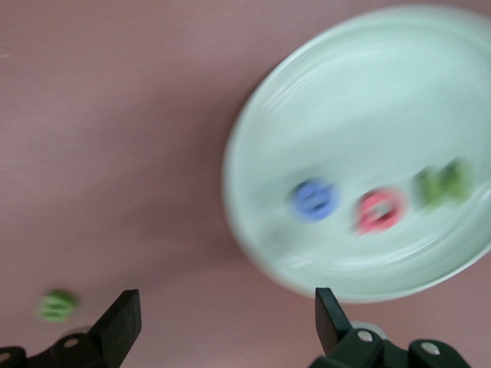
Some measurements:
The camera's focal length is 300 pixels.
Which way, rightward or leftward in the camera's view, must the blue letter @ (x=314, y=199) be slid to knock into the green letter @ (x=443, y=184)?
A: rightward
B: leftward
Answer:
A
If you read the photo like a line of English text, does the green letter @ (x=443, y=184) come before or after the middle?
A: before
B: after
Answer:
B
